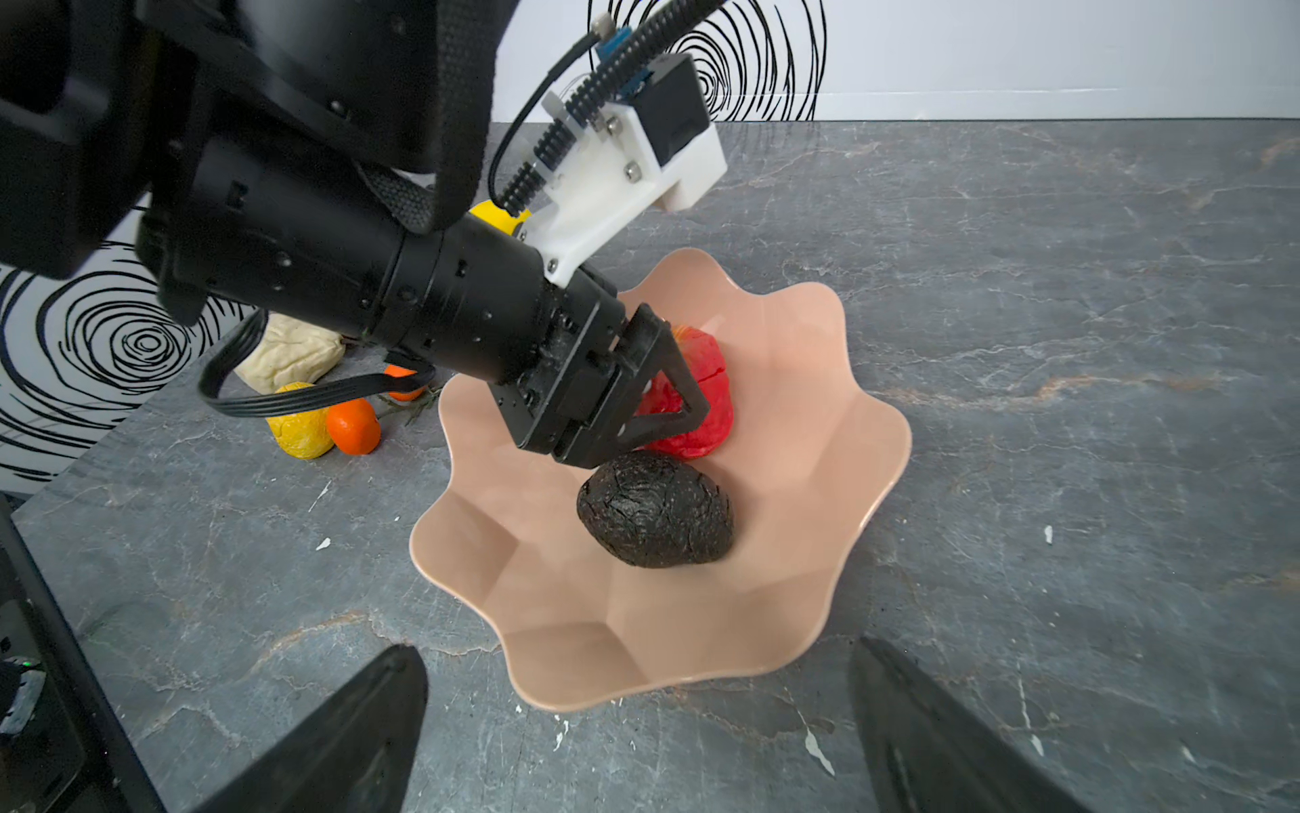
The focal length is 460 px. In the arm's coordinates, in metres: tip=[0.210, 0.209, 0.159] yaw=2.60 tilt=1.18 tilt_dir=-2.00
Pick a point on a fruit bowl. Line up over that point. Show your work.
Fruit bowl: pixel (607, 631)
Going straight down, the gripper lands at: (716, 741)
Gap right in the picture ≈ -0.043 m
Gap up in the picture ≈ 0.040 m
Picture right, in the arm's axes = (cos(yaw), sin(yaw)) = (cos(2.60), sin(2.60)) = (-0.857, 0.516)
Picture up, in the arm's axes = (-sin(yaw), cos(yaw)) = (-0.516, -0.857)
Move = gap right × picture right + gap up × picture up = -0.043 × (-0.857, 0.516) + 0.040 × (-0.516, -0.857) = (0.016, -0.056) m
Target = tip + move = (0.210, 0.209) + (0.016, -0.056) = (0.226, 0.153) m
Distance to move = √(0.016² + (-0.056)²) = 0.058 m
Lined up before moving (within 0.02 m)? 0.058 ≥ 0.02, so no
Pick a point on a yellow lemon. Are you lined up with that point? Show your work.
Yellow lemon: pixel (300, 430)
Going straight down, the gripper lands at: (716, 741)
Gap right in the picture ≈ -0.291 m
Gap up in the picture ≈ 0.190 m
Picture right, in the arm's axes = (cos(yaw), sin(yaw)) = (cos(2.60), sin(2.60)) = (-0.857, 0.516)
Picture up, in the arm's axes = (-sin(yaw), cos(yaw)) = (-0.516, -0.857)
Move = gap right × picture right + gap up × picture up = -0.291 × (-0.857, 0.516) + 0.190 × (-0.516, -0.857) = (0.151, -0.313) m
Target = tip + move = (0.210, 0.209) + (0.151, -0.313) = (0.361, -0.104) m
Distance to move = √(0.151² + (-0.313)²) = 0.348 m
Lined up (within 0.02 m)? 0.348 ≥ 0.02, so no
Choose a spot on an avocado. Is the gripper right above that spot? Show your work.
Avocado: pixel (652, 506)
Going straight down, the gripper lands at: (716, 741)
Gap right in the picture ≈ -0.014 m
Gap up in the picture ≈ 0.083 m
Picture right, in the arm's axes = (cos(yaw), sin(yaw)) = (cos(2.60), sin(2.60)) = (-0.857, 0.516)
Picture up, in the arm's axes = (-sin(yaw), cos(yaw)) = (-0.516, -0.857)
Move = gap right × picture right + gap up × picture up = -0.014 × (-0.857, 0.516) + 0.083 × (-0.516, -0.857) = (-0.031, -0.078) m
Target = tip + move = (0.210, 0.209) + (-0.031, -0.078) = (0.179, 0.131) m
Distance to move = √((-0.031)² + (-0.078)²) = 0.084 m
Lined up (within 0.02 m)? 0.084 ≥ 0.02, so no
